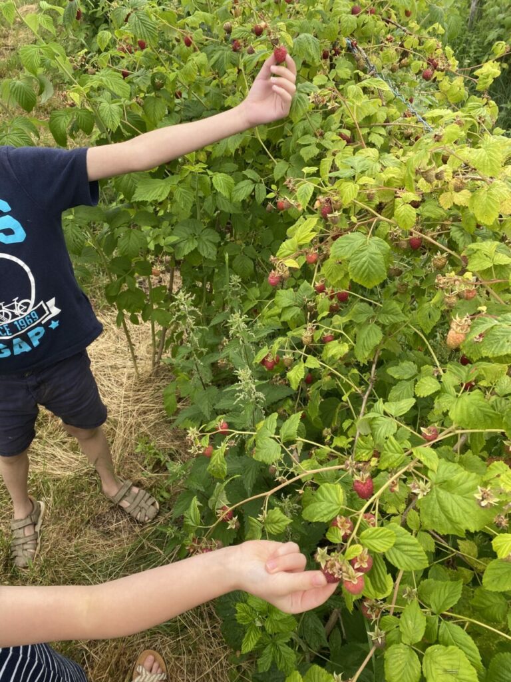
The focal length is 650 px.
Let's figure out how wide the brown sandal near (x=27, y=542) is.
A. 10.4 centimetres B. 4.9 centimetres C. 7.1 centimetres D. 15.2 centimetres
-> C. 7.1 centimetres
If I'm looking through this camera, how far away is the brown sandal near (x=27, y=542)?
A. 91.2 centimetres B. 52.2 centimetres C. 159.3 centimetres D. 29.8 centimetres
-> C. 159.3 centimetres
